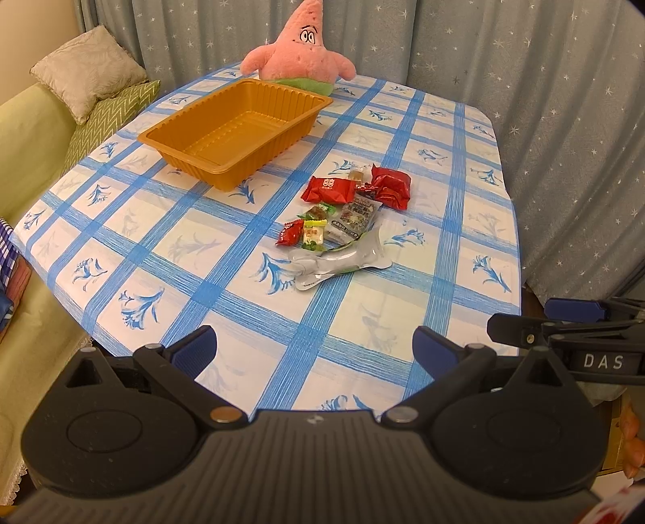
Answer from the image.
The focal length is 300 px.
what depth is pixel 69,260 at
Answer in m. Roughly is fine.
0.32
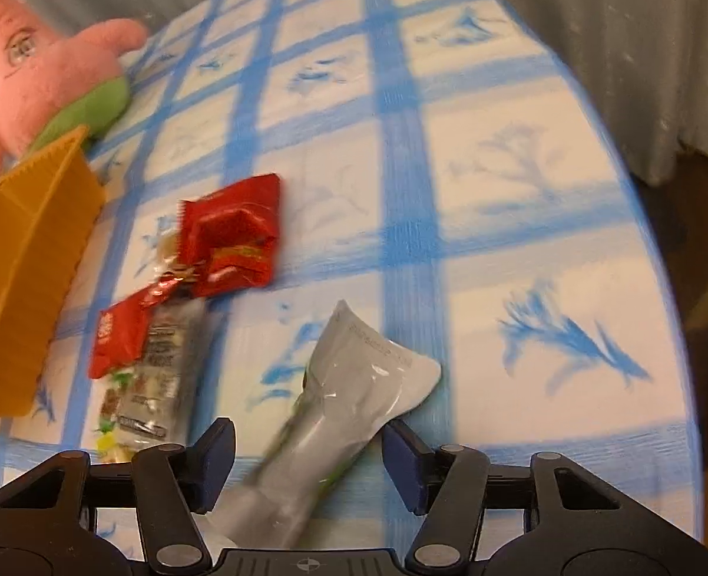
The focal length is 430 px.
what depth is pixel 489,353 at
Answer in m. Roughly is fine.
0.17
